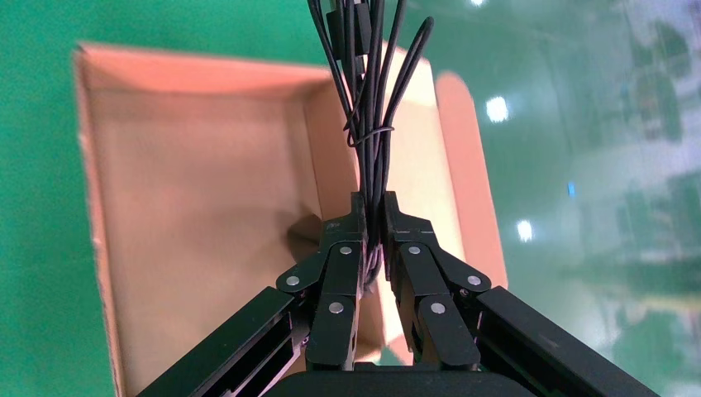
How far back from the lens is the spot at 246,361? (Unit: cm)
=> approximately 8.2cm
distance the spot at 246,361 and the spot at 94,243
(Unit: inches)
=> approximately 8.3in
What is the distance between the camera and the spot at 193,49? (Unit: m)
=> approximately 0.287m
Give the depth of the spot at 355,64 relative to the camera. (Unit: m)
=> approximately 0.134m
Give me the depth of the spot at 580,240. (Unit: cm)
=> approximately 60.4cm
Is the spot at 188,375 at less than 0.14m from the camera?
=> yes
